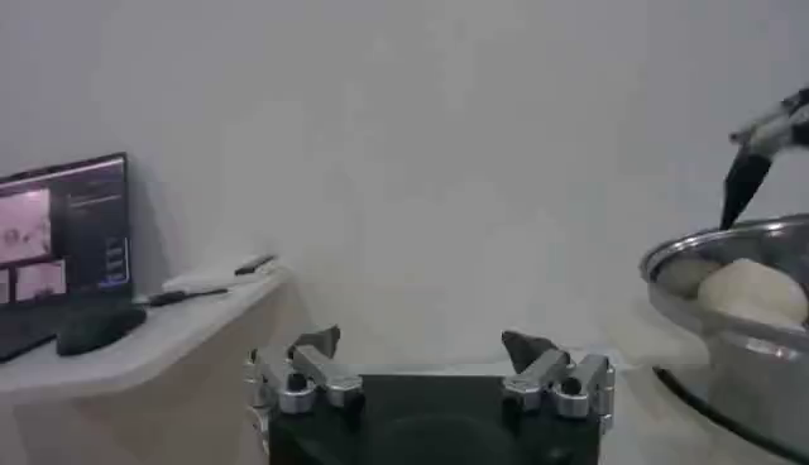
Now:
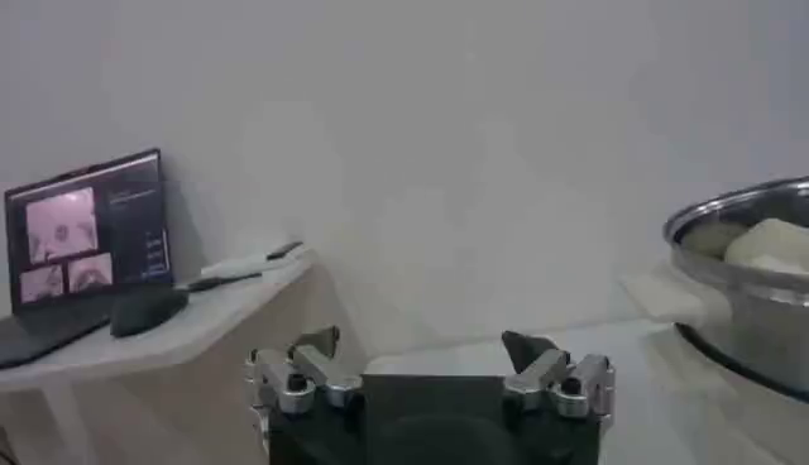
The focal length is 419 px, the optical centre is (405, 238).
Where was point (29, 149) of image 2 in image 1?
out of view
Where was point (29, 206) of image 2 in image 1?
out of view
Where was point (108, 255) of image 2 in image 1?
[61, 263]
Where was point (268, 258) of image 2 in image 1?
[236, 273]
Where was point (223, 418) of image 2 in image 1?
[179, 439]
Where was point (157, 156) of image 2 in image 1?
[123, 160]
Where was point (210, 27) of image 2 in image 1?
[188, 31]
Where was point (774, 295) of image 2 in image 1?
[749, 343]
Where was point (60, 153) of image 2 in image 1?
[15, 151]
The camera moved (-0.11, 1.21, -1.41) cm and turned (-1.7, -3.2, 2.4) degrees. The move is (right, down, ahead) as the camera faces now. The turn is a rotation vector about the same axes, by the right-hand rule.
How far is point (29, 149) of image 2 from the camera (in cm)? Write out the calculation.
In image 1: out of view, so can't triangulate
Estimated depth ≈ 82.5 cm
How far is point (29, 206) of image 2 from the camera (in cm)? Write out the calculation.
In image 1: out of view, so can't triangulate
Estimated depth ≈ 80.9 cm
